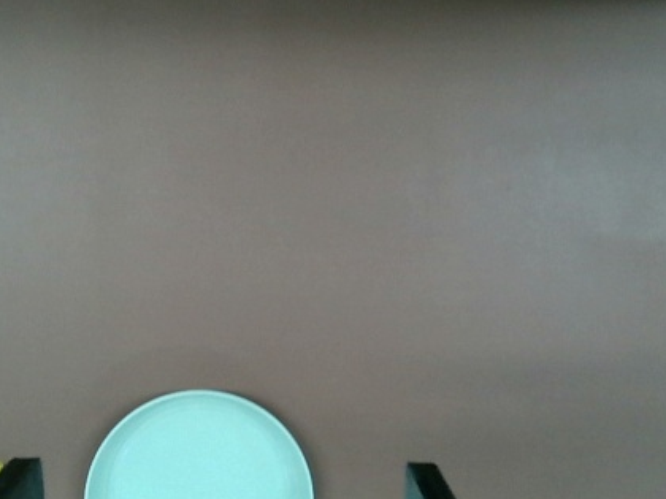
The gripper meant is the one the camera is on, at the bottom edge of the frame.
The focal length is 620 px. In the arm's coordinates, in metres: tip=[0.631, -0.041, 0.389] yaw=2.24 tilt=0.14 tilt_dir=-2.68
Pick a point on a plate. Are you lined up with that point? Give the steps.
Plate: pixel (197, 496)
Spot straight below the gripper: (242, 328)
Offset right in the picture: about -0.043 m
Offset up in the picture: about -0.150 m
Picture right, in the arm's axes = (cos(yaw), sin(yaw)) = (cos(2.24), sin(2.24)) = (-0.620, 0.784)
Picture up, in the arm's axes = (-sin(yaw), cos(yaw)) = (-0.784, -0.620)
Move = offset right * picture right + offset up * picture up = -0.043 * (-0.620, 0.784) + (-0.150) * (-0.784, -0.620) = (0.144, 0.059) m
Target = tip + move = (0.631, -0.041) + (0.144, 0.059) = (0.775, 0.018) m
Distance to move = sqrt(0.144^2 + 0.059^2) = 0.156 m
Lined up (within 0.02 m)? 0.156 >= 0.02, so no
